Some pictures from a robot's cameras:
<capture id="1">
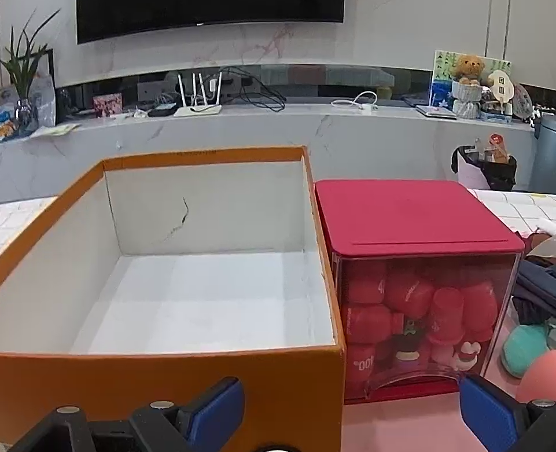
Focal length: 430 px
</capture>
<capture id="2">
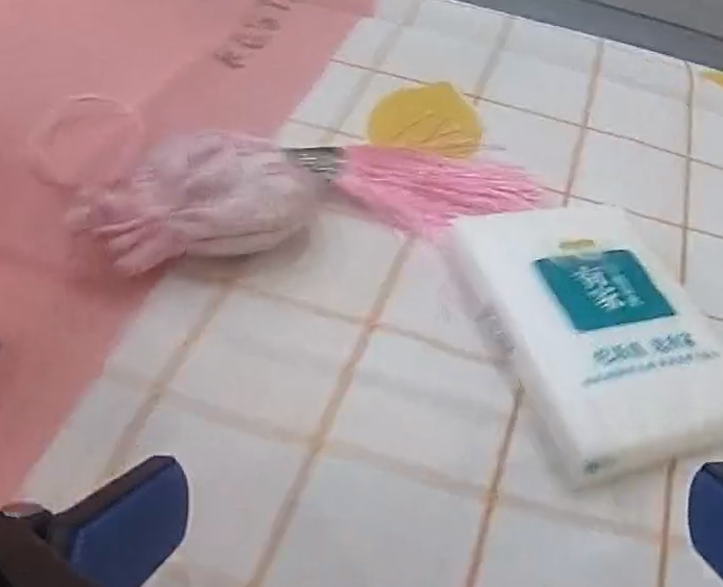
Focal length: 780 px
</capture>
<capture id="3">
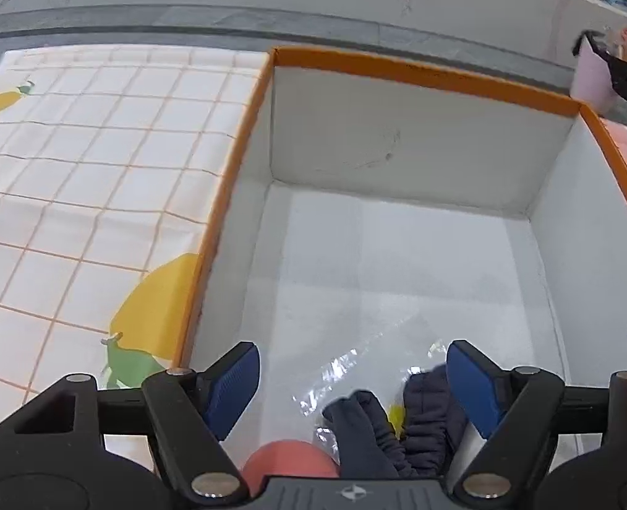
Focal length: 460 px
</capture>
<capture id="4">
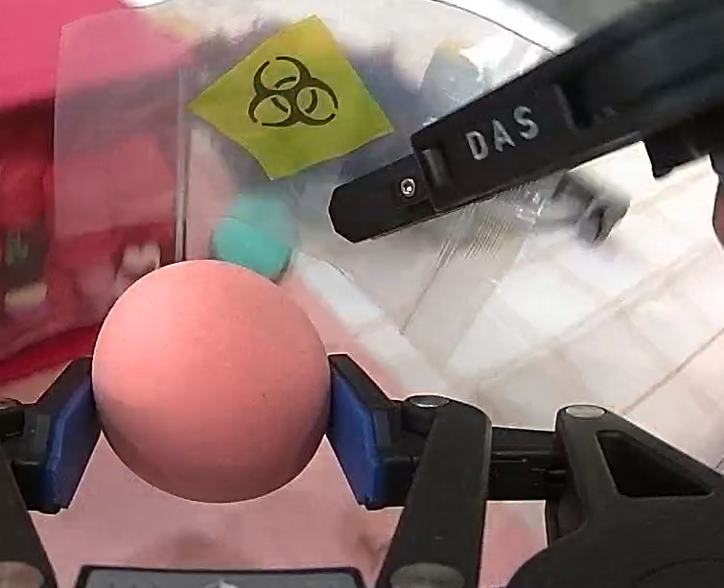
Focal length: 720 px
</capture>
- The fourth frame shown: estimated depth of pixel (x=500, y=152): 6in.
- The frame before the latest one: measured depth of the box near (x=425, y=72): 10in.
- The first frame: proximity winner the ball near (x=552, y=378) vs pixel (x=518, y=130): The ball near (x=552, y=378).
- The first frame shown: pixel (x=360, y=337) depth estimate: 10in.
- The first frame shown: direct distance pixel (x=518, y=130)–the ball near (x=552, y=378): 69in.
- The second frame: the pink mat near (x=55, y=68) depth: 13in.
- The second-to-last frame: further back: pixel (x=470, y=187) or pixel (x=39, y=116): Pixel (x=39, y=116).
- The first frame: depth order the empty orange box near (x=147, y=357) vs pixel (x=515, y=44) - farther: Pixel (x=515, y=44).
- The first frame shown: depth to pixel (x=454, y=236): 10in.
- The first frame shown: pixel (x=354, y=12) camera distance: 69in.
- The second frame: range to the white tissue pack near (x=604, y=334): 8in.
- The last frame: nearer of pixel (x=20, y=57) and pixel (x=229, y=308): Pixel (x=229, y=308).
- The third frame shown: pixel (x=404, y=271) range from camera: 12in.
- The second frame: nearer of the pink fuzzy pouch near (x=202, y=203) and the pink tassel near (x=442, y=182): The pink fuzzy pouch.
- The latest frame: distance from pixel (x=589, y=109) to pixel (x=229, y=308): 3in.
